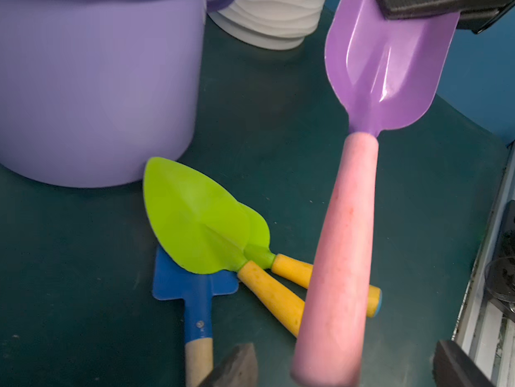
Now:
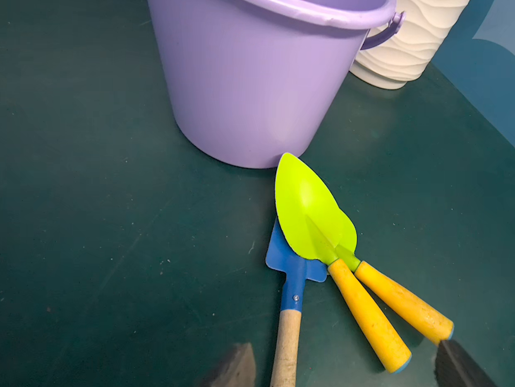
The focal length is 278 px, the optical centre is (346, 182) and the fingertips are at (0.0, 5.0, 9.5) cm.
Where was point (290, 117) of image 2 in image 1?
[137, 115]
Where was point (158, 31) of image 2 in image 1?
out of view
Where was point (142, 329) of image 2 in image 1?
out of view
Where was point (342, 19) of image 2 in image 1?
out of view
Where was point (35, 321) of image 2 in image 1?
out of view
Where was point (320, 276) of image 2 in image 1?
[230, 287]
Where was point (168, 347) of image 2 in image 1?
out of view
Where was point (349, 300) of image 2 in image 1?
[267, 303]
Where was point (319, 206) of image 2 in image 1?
[213, 208]
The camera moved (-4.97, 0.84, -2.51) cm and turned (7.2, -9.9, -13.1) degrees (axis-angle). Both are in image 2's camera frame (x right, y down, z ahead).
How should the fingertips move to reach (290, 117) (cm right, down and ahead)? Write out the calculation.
In image 1: (137, 115)
Lens distortion: small
Without the rotation = (137, 115) rotated by (-7.2, 9.9, 13.1) degrees = (222, 121)
Shift in x = 222 - 290 = -68 px
Pixels from centre = 222 - 346 = -124 px
Depth = (focal length * move right - pixels from centre * move ahead) / shift = (278 * (-4.97) - (-124) * (-2.51)) / (-68) = (-1381.66 - 311.24) / (-68) = -1692.9 / (-68) = 24.9 cm
Right of the camera: about -5.1 cm
Down from the camera: about -5.5 cm
Offset = (right, down, depth) - fingertips = (-5.1, -5.5, 24.9) - (0.0, 5.0, 9.5) = (-5.1, -10.5, 15.4) cm
Would closing now pinch that exact spot? no
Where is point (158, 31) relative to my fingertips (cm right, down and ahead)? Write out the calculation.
In image 1: out of view, so can't triangulate
Estimated depth: about 20.3 cm
Right of the camera: about -13.7 cm
Down from the camera: about -10.4 cm
Offset = (right, down, depth) - fingertips = (-13.7, -10.4, 20.3) - (0.0, 5.0, 9.5) = (-13.7, -15.4, 10.8) cm
Would closing now pinch that exact spot? no
